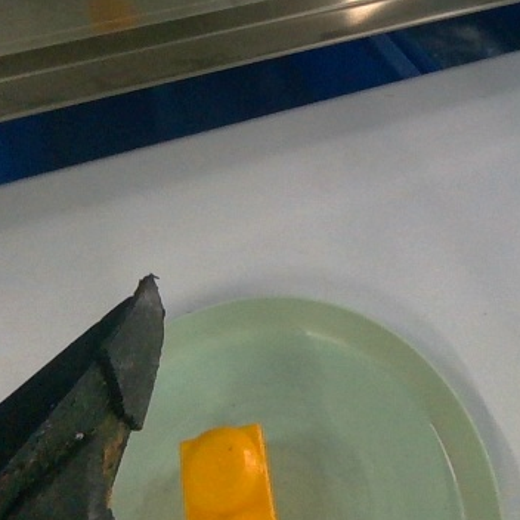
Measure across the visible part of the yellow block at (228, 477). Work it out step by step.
Actual span ≈ 2.8 cm
Edge pixels: (182, 483), (269, 473)
Span in pixels = sqrt((269 - 182)^2 + (483 - 473)^2) = 88 px
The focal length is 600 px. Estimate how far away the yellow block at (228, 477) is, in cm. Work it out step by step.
Depth = focal length * actual span / span in pixels = 600 * 2.8 / 88 = 19.1 cm
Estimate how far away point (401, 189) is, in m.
0.34
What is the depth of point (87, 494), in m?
0.08
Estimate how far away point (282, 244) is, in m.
0.32
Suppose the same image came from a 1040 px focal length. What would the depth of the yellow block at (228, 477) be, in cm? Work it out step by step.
Depth = focal length * actual span / span in pixels = 1040 * 2.8 / 88 = 33.1 cm
